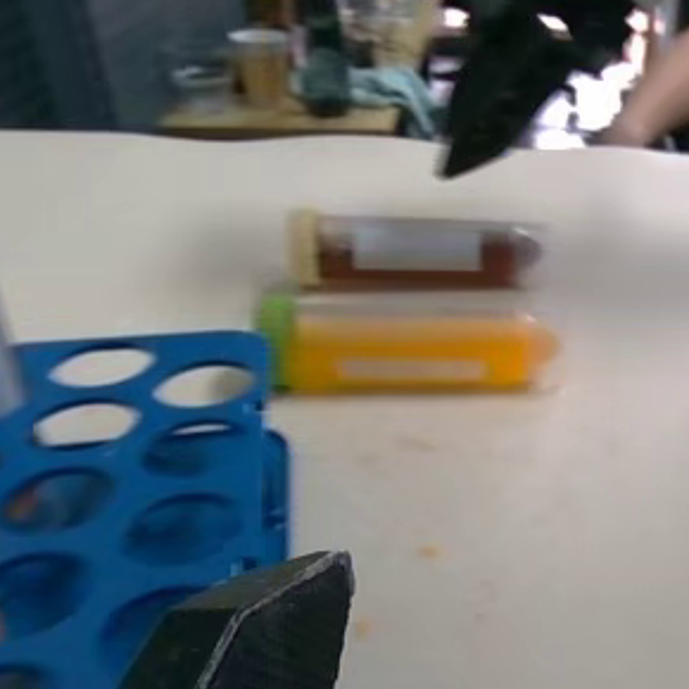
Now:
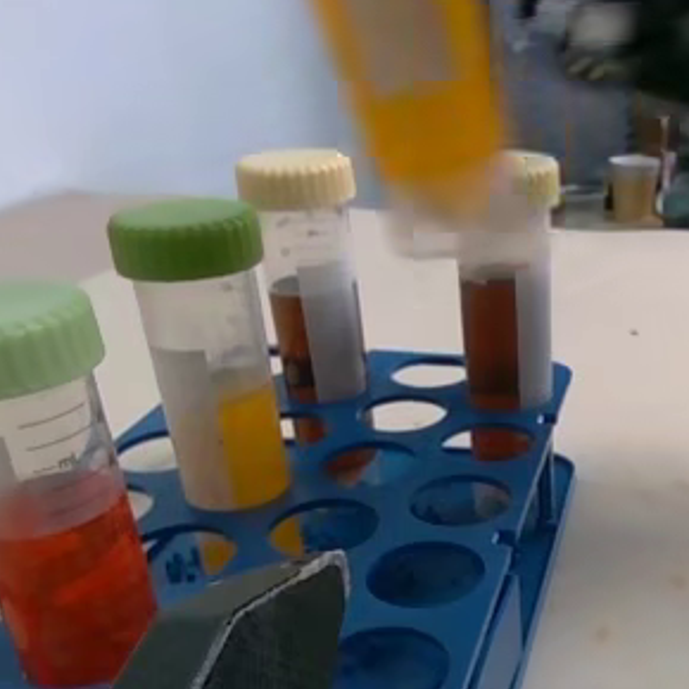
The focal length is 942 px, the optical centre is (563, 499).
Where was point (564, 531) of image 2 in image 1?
[293, 518]
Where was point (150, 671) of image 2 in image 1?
on the gripper
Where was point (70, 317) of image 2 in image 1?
out of view
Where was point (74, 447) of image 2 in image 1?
out of view
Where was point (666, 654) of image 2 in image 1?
[432, 640]
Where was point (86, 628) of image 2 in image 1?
out of view
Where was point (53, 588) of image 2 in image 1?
out of view
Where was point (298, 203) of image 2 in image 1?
out of view
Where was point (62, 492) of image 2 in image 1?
out of view
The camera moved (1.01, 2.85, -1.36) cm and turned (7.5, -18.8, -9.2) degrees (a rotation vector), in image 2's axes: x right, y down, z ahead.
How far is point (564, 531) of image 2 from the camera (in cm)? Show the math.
Same point in image 1: (293, 518)
Lens distortion: small
Corrected for the turn = (293, 518) rotated by (-7.5, 18.8, 9.2) degrees = (598, 622)
Disparity in y = 622 - 531 = 91 px
Pixels from centre = 622 - 499 = 123 px
Depth = (focal length * move down - pixels from centre * move ahead) / disparity = (942 * 2.85 - 123 * (-1.36)) / 91 = (2684.7 - (-167.28)) / 91 = 2851.98 / 91 = 31.3 cm
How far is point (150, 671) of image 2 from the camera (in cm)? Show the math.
Same point in image 1: it moves with the camera, so can't triangulate
Depth: about 6.9 cm
